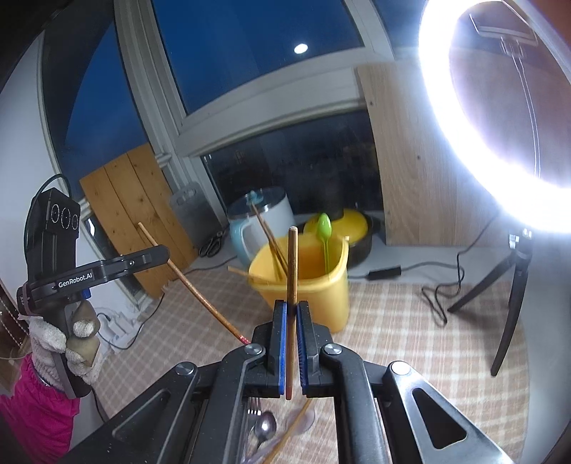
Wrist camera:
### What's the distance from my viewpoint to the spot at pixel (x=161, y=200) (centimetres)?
62.6 centimetres.

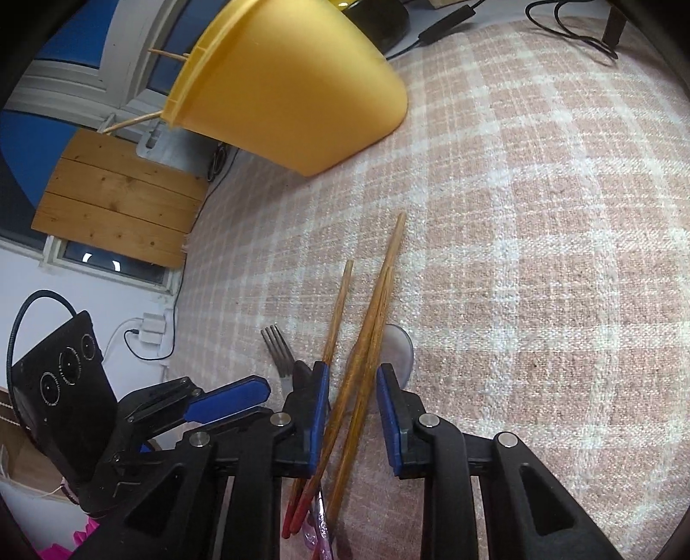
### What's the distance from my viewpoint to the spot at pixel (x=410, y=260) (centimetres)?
13.7 centimetres.

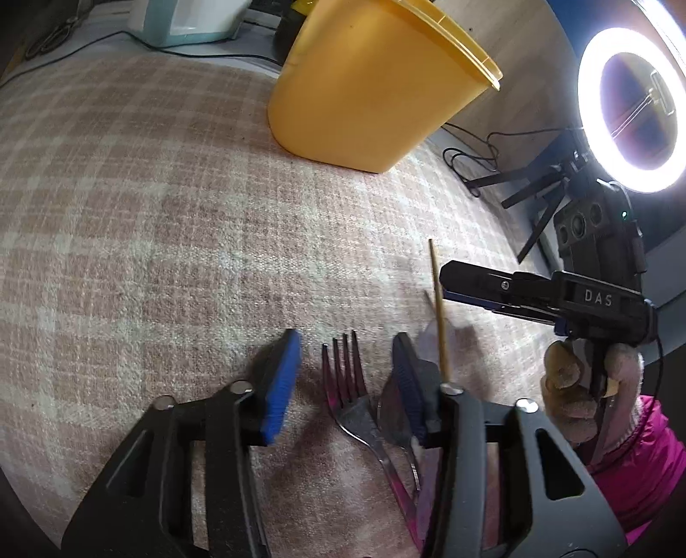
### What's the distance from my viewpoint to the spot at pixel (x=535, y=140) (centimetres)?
51.1 centimetres.

